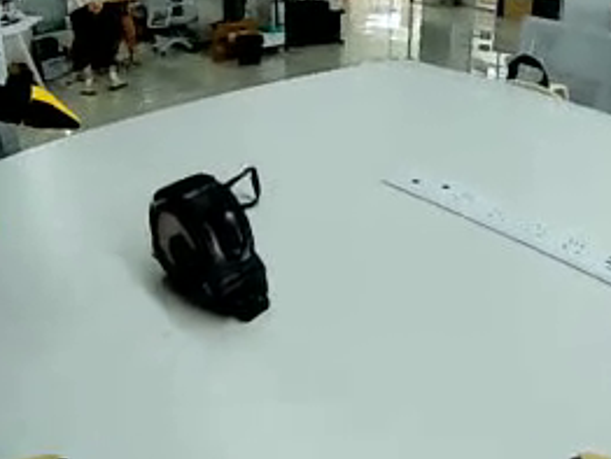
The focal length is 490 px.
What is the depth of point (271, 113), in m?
0.75
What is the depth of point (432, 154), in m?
0.61
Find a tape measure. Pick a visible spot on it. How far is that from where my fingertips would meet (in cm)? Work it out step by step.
Where the fingertips would meet: at (338, 456), depth ≈ 12.5 cm
Tape measure: at (211, 243), depth ≈ 31.8 cm
Ahead = object depth - fingertip depth = 31.8 - 12.5 = 19.3 cm
Right of the fingertips ≈ -7.8 cm
Down from the fingertips ≈ -5.4 cm
Distance = √(ahead² + right² + down²) = √(19.3² + (-7.8)² + (-5.4)²) = 21.5 cm
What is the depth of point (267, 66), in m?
4.34
